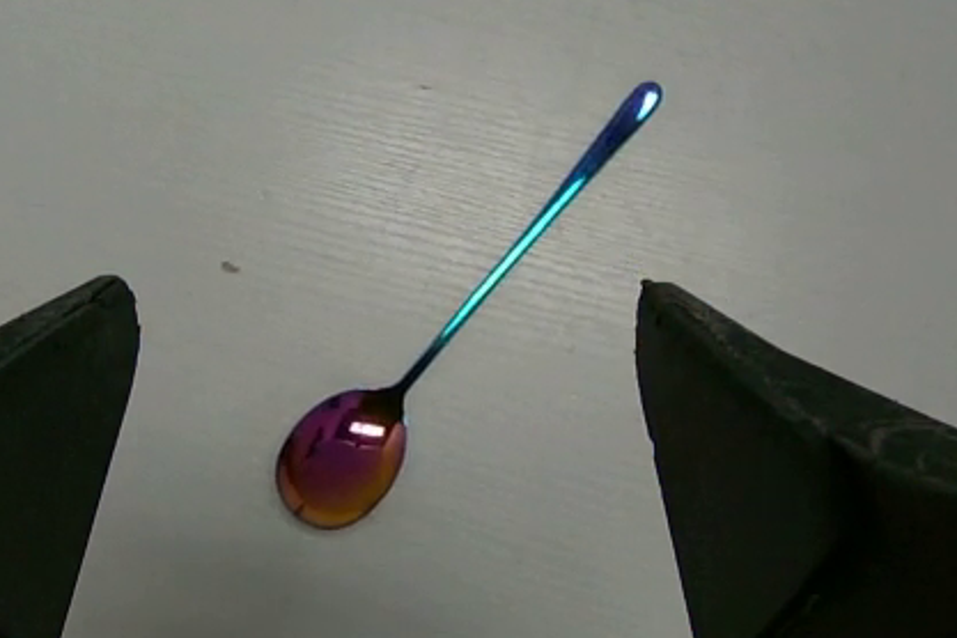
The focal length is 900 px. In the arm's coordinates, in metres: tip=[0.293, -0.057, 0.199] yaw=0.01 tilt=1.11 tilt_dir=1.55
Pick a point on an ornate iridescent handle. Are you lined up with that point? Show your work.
Ornate iridescent handle: pixel (643, 99)
Going straight down, the gripper lands at: (369, 359)
Offset right in the picture ≈ 0.105 m
Offset up in the picture ≈ 0.101 m
Picture right, in the arm's axes = (cos(yaw), sin(yaw)) = (cos(0.01), sin(0.01)) = (1.000, 0.010)
Picture up, in the arm's axes = (-sin(yaw), cos(yaw)) = (-0.010, 1.000)
Move = offset right × picture right + offset up × picture up = 0.105 × (1.000, 0.010) + 0.101 × (-0.010, 1.000) = (0.104, 0.102) m
Goal = tip + move = (0.293, -0.057) + (0.104, 0.102) = (0.397, 0.045) m
Length of the move = √(0.104² + 0.102²) = 0.146 m
Lined up (within 0.02 m)? 0.146 ≥ 0.02, so no
